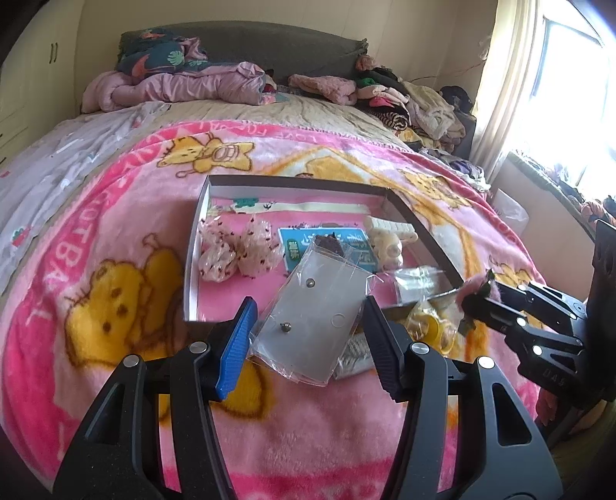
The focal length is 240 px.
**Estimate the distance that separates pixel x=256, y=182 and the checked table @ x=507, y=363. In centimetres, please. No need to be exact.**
checked table not found

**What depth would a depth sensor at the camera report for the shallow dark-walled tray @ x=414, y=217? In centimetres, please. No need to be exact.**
34

